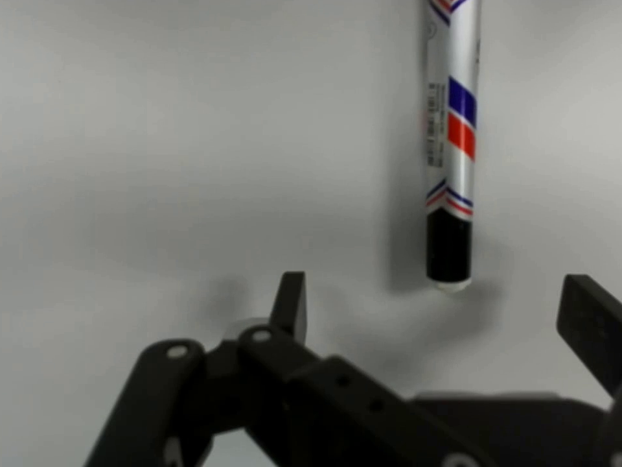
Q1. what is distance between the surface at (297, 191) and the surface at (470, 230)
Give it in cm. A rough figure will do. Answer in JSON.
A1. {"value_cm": 6}

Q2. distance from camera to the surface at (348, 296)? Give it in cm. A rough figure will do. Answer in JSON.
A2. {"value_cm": 18}

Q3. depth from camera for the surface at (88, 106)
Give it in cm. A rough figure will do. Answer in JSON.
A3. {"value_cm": 17}

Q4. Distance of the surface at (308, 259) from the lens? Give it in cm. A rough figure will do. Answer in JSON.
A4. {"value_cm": 18}

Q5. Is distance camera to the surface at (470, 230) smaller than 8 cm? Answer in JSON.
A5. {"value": false}

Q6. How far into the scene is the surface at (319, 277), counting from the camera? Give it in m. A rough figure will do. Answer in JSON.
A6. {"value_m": 0.18}

